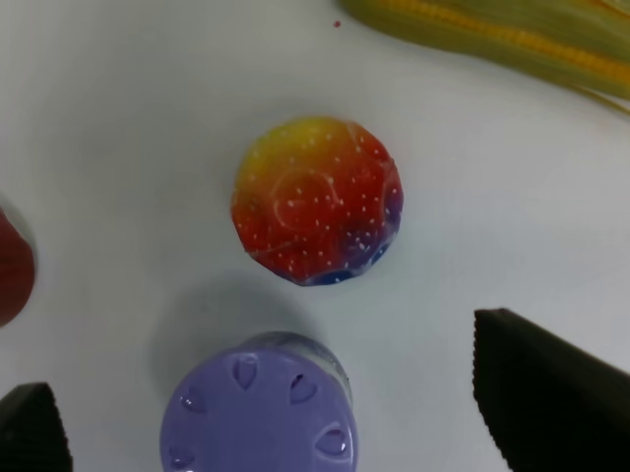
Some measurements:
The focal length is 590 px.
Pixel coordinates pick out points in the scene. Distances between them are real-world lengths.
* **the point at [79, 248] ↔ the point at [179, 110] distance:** 8.5 cm
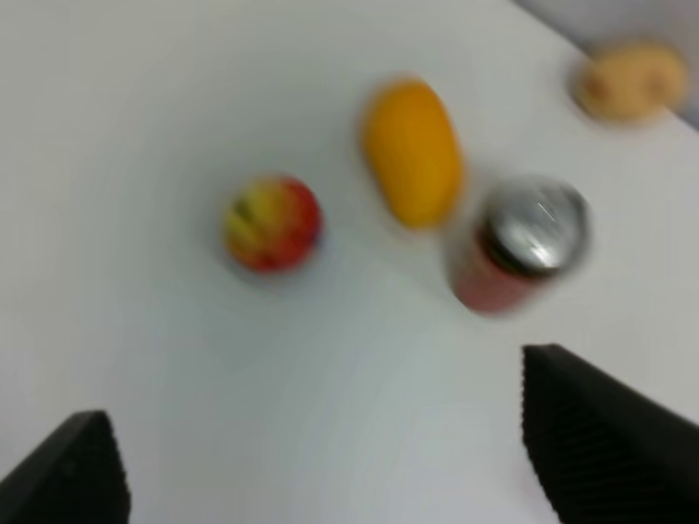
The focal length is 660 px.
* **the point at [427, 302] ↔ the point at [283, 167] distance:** 14.0 cm
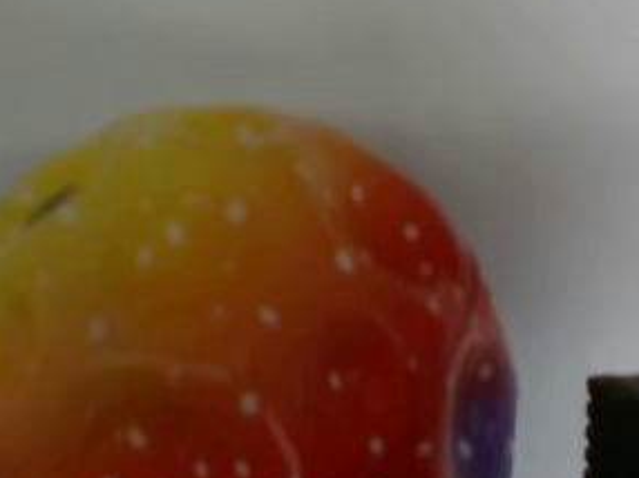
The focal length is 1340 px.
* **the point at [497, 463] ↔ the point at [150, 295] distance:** 4.5 cm
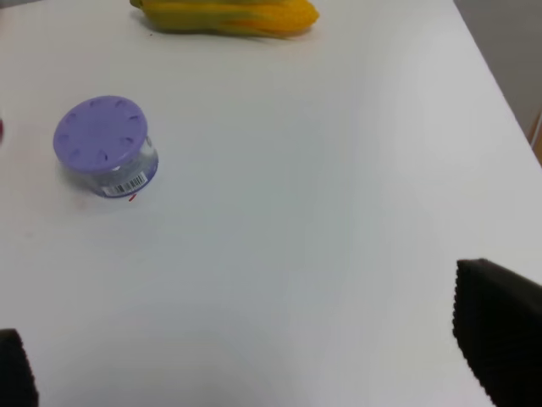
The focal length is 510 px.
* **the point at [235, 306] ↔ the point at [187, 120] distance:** 20.1 cm
